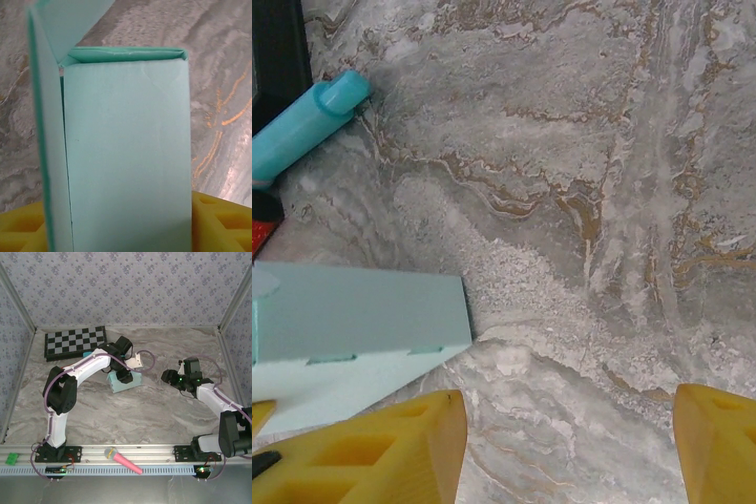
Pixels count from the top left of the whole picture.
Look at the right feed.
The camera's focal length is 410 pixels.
Q: Which way is the teal marker pen at (301,126) from the fingertips, left or right, and how far?
A: Left 20.2 centimetres
Q: For the tool to point directly at the teal marker pen at (301,126), does it move up or down in the camera picture?
A: Up
Q: How far ahead of your fingertips is the teal marker pen at (301,126), counting only the way the gripper faces?
A: About 25.4 centimetres
Q: Is the box at (344,315) beyond where the jaws end up after a 4 centimetres advance along their pointing direction? (yes/no)
A: Yes
